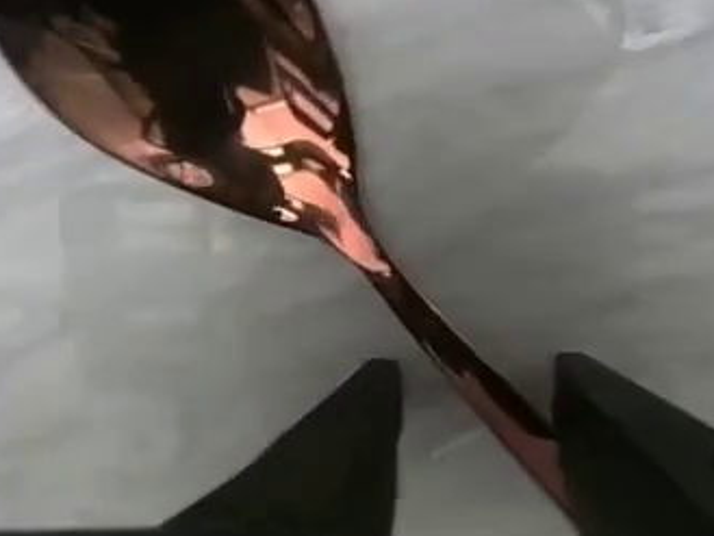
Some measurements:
To aim at the copper spoon near (181, 50), where should the TCP go, across and up or down in cm? A rough figure will do. -> Left: 4 centimetres; up: 5 centimetres.
